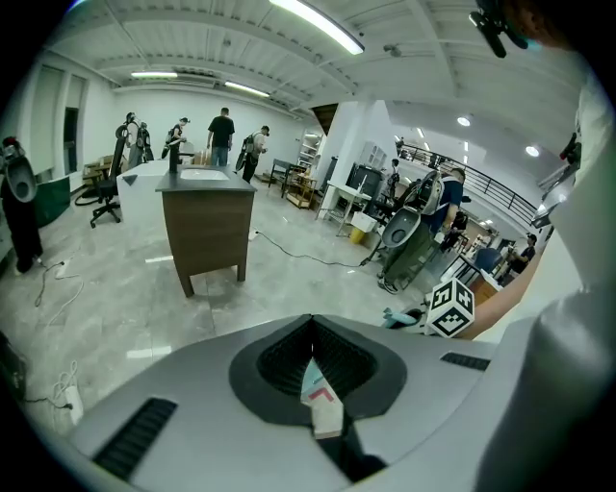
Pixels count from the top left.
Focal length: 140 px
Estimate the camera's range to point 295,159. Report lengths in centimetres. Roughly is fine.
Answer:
about 522 centimetres
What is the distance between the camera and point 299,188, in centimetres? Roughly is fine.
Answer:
about 351 centimetres
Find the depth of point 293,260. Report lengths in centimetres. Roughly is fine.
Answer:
about 152 centimetres
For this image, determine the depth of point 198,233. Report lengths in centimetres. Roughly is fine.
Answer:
about 66 centimetres
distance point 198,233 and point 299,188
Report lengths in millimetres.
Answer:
about 3168 millimetres
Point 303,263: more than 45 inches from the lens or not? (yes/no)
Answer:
yes
